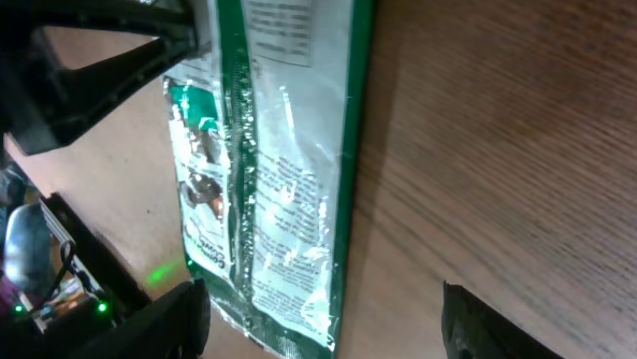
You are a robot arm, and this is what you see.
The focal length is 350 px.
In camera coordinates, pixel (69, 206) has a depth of forty-eight centimetres.
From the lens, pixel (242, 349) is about thirty centimetres away.
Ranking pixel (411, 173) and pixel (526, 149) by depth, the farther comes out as pixel (411, 173).
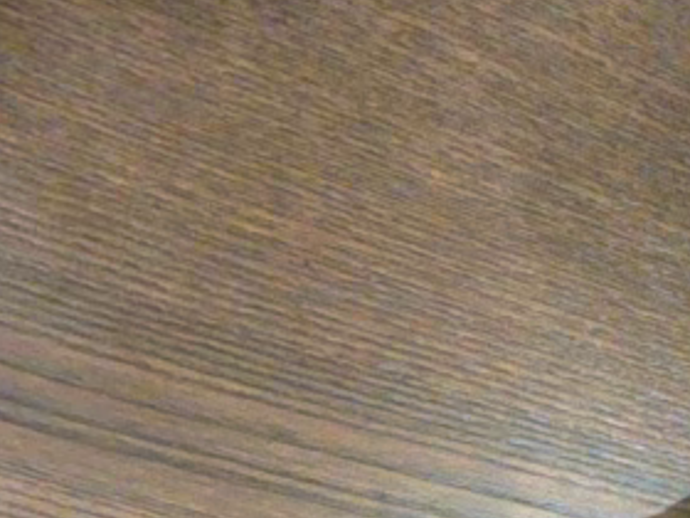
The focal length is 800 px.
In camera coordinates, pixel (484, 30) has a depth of eighteen centimetres.
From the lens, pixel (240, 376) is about eighteen centimetres away.
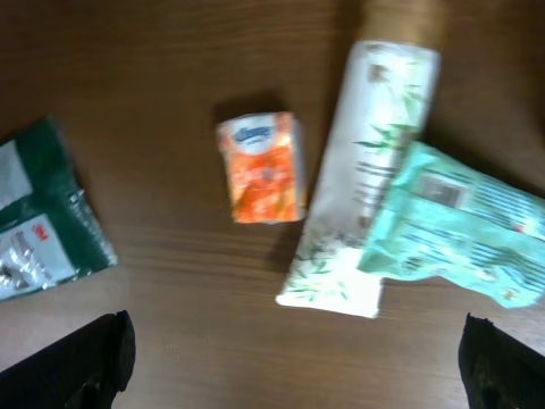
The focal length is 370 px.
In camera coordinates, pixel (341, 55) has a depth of twenty-five centimetres.
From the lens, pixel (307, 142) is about twenty-seven centimetres away.
